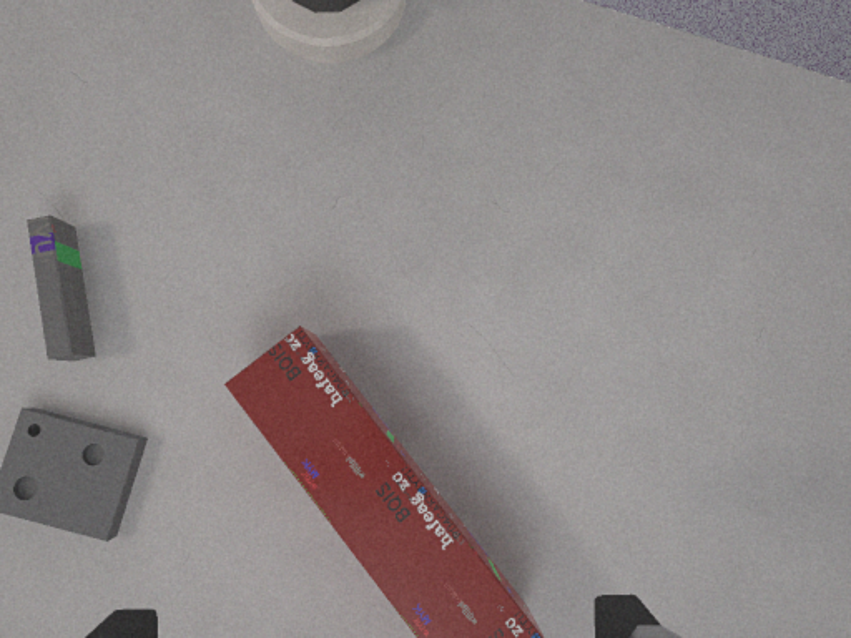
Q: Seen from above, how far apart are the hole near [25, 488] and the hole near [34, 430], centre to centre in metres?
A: 0.029
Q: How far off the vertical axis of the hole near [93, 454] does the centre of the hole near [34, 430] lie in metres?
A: 0.033
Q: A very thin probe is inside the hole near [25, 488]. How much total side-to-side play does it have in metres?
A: 0.012
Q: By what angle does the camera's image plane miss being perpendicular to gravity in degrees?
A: 7
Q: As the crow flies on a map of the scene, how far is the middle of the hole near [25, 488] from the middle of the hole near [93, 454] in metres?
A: 0.037
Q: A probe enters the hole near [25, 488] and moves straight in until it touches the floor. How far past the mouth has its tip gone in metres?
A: 0.004
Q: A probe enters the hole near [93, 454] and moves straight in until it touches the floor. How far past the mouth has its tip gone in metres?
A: 0.004
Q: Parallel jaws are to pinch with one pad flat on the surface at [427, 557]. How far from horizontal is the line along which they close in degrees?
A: 90
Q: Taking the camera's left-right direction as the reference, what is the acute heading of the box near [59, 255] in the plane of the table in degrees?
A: 78
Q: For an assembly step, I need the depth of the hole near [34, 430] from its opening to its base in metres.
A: 0.008
